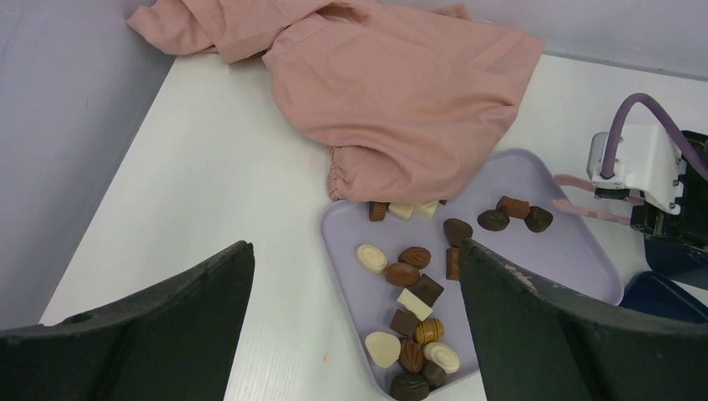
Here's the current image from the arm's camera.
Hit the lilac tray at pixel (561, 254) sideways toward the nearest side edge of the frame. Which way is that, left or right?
right
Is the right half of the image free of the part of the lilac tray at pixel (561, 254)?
no
